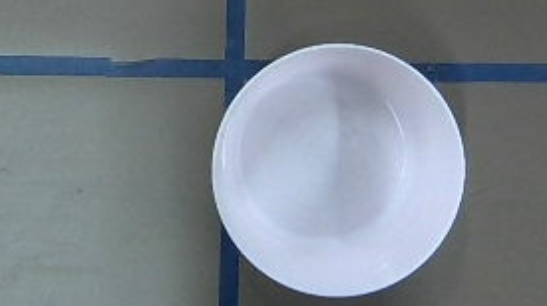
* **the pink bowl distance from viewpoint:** 18.5 in
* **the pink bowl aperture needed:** 4.7 in
